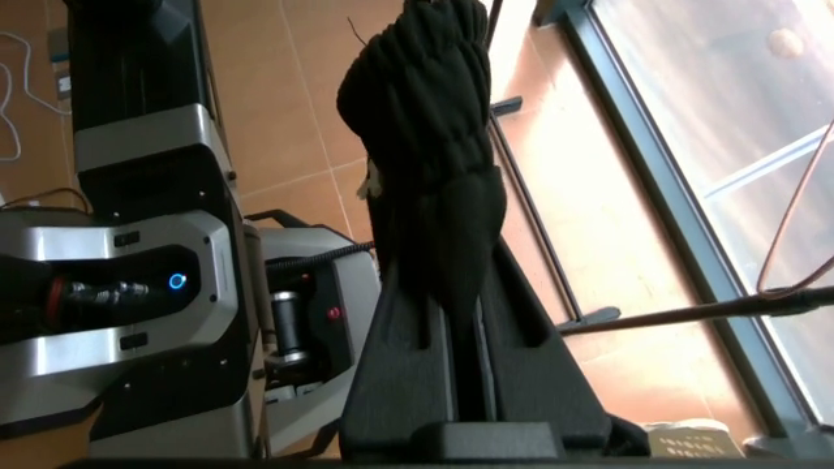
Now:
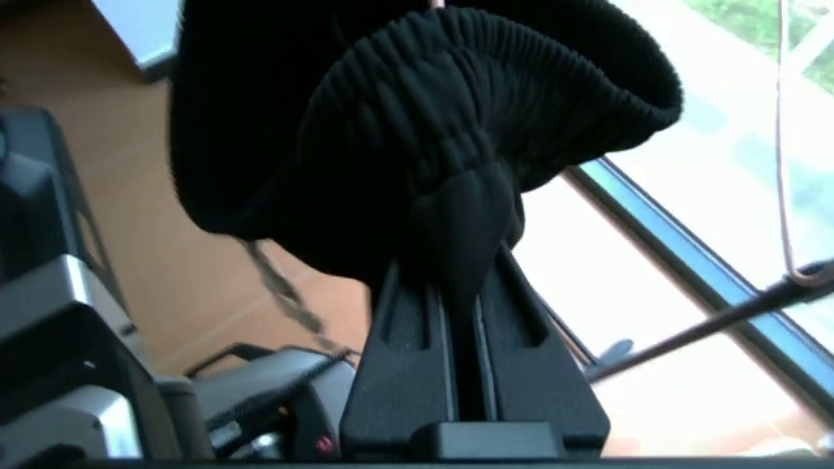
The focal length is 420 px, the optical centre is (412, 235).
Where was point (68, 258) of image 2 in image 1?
[199, 107]
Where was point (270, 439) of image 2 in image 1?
[289, 296]
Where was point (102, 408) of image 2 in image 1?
[211, 230]
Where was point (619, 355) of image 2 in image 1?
[604, 318]
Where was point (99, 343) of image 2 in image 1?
[213, 181]
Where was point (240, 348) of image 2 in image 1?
[281, 215]
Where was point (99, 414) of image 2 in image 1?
[209, 233]
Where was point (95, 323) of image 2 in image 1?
[212, 165]
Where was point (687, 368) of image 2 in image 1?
[657, 344]
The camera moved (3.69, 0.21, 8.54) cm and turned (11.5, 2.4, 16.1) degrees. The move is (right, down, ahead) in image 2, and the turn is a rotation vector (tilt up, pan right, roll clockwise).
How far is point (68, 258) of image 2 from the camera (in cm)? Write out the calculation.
Same point in image 1: (199, 107)
Lens distortion: small
Without the rotation = (199, 107) rotated by (-11.5, -2.4, -16.1) degrees = (167, 257)
Disparity in x = 167 - 68 = 99 px
Pixels from centre = 167 - 412 = -245 px
Depth = (focal length * move right - pixels from centre * move ahead) / disparity = (420 * 3.69 - (-245) * 8.54) / 99 = (1549.8 - (-2092.3)) / 99 = 3642.1 / 99 = 36.8 cm
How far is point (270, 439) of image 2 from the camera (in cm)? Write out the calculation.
Same point in image 1: (289, 296)
Lens distortion: small
Without the rotation = (289, 296) rotated by (-11.5, -2.4, -16.1) degrees = (298, 424)
Disparity in x = 298 - 270 = 28 px
Pixels from centre = 298 - 412 = -114 px
Depth = (focal length * move right - pixels from centre * move ahead) / disparity = (420 * 3.69 - (-114) * 8.54) / 28 = (1549.8 - (-973.56)) / 28 = 2523.36 / 28 = 90.1 cm
